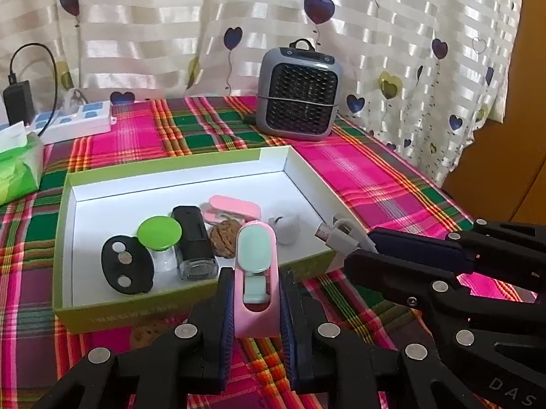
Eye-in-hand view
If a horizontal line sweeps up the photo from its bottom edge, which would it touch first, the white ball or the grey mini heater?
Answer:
The white ball
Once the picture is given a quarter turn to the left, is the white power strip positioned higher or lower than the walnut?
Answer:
Lower
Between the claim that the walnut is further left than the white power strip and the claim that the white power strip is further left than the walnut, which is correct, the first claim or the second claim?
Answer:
The second claim
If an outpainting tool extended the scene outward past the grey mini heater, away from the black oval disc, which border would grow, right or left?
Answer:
Right
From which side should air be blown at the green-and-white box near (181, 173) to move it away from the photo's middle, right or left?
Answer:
Right
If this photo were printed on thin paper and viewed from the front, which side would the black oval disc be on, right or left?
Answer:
Left
